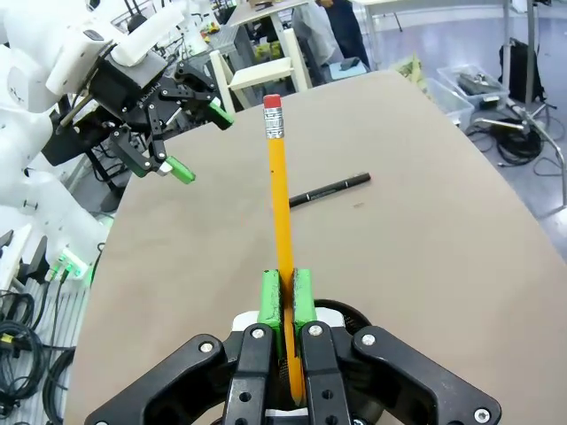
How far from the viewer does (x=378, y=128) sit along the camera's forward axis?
473mm

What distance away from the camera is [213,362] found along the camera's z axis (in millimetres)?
88

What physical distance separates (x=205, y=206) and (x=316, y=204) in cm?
16.9

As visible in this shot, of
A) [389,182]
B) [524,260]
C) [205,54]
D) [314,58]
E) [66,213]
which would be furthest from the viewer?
[314,58]

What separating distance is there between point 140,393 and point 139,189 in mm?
560

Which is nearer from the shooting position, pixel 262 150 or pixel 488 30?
pixel 262 150

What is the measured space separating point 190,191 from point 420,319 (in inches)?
15.33

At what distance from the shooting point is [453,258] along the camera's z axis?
288 millimetres

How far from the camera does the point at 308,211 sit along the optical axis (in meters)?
0.39

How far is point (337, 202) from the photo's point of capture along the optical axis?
38.9cm

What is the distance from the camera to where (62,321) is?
569 millimetres

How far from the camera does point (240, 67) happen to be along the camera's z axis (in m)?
2.06

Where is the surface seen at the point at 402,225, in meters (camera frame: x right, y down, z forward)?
(0.129, 0.006, 0.335)

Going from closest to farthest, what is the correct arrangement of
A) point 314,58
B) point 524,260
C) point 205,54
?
1. point 524,260
2. point 205,54
3. point 314,58

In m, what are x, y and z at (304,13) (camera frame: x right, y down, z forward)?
(0.165, -1.731, 2.317)

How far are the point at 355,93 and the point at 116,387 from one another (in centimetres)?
60.7

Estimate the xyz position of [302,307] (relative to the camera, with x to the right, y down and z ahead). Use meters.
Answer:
(0.007, 0.033, 0.116)

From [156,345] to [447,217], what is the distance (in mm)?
351

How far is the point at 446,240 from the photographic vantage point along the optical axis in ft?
1.00

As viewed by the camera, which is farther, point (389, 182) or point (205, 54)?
point (205, 54)

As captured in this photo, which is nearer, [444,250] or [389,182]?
[444,250]

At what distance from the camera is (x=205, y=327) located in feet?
1.05

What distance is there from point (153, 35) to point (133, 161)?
0.13 meters
